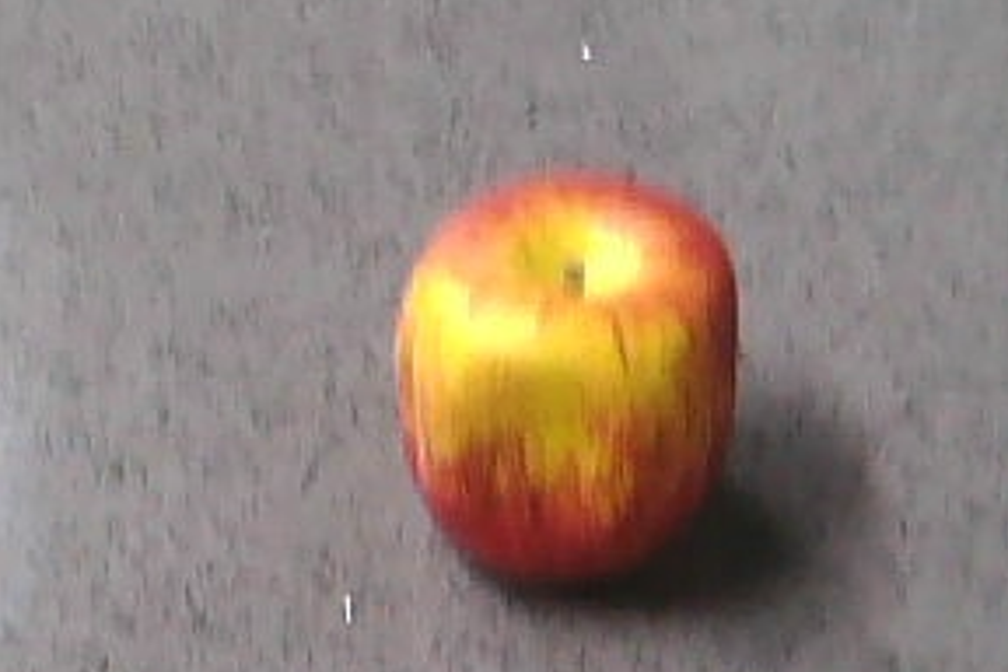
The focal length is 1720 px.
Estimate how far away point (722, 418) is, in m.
0.332
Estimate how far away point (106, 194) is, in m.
0.462
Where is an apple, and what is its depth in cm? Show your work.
Position in the image: (565, 316)
Opposite edges: (567, 173), (567, 579)
Apparent size = 579 − 173 = 406 px
Actual size ≈ 8.1 cm
Depth = focal length × actual size ÷ apparent size = 1720 × 8.1 ÷ 406 = 34.3 cm
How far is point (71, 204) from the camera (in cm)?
46.0
